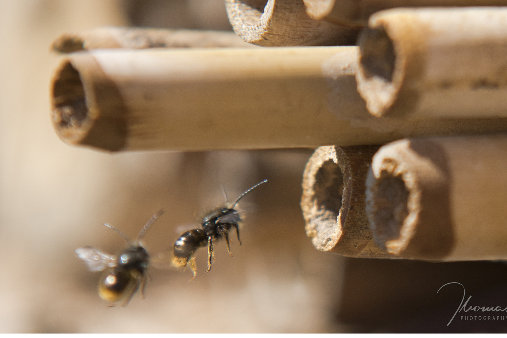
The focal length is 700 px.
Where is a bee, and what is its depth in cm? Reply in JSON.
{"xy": [120, 267], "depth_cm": 9.8}
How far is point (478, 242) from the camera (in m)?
0.07
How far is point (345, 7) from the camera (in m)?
0.07
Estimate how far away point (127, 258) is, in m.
0.10
